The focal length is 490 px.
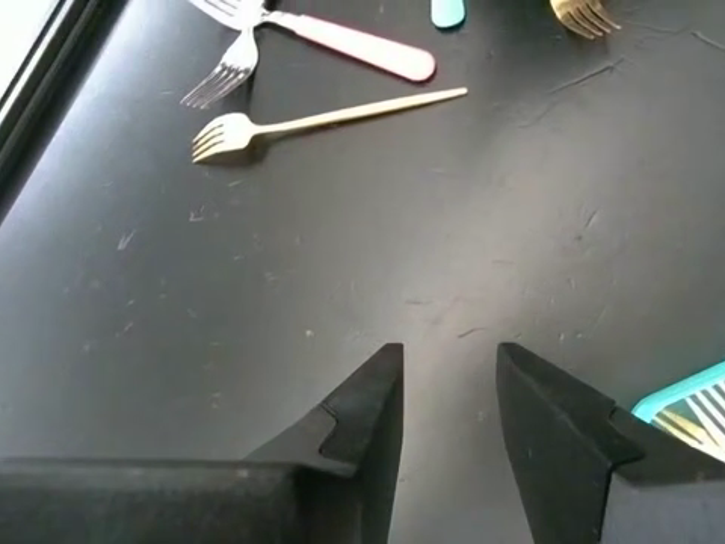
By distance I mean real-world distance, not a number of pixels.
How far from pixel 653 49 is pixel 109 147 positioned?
0.361m

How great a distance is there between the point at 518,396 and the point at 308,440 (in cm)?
4.2

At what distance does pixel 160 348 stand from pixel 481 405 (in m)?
0.204

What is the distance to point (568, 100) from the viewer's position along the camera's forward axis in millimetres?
272

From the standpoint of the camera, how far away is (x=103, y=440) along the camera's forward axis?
0.324 meters

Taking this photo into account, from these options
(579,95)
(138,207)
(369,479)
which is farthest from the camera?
(138,207)

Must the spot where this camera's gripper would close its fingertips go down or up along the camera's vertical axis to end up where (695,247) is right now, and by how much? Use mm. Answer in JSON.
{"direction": "up", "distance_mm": 33}

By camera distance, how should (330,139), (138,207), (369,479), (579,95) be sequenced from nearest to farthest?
1. (369,479)
2. (579,95)
3. (330,139)
4. (138,207)

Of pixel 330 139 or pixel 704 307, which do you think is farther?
pixel 330 139

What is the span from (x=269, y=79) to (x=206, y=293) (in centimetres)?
14.8

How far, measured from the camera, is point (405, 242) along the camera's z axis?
0.287 meters

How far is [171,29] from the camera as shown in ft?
1.200

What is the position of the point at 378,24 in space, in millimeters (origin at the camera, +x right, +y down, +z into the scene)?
(11, -160, 317)

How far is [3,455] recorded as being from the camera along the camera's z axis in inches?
13.54

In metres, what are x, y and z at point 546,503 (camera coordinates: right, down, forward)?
(0.029, 0.037, 0.075)

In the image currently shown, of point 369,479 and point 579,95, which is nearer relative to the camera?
point 369,479

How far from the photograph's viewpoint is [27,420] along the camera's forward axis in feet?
1.127

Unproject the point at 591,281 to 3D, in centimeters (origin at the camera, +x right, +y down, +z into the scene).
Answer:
(12.3, 0.5, 25.3)

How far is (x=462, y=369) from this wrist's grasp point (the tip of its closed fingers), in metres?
0.164

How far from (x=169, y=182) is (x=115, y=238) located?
54mm

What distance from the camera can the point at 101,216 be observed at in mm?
355

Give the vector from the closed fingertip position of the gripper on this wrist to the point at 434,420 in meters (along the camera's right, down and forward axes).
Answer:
(0.020, 0.061, 0.157)

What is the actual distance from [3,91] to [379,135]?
28.9cm

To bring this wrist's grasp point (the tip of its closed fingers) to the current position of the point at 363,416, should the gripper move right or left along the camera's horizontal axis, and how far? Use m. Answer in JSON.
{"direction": "left", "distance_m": 0.019}

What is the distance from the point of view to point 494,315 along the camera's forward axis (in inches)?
10.42

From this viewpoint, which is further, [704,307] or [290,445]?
[704,307]

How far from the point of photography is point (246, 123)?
0.317 m
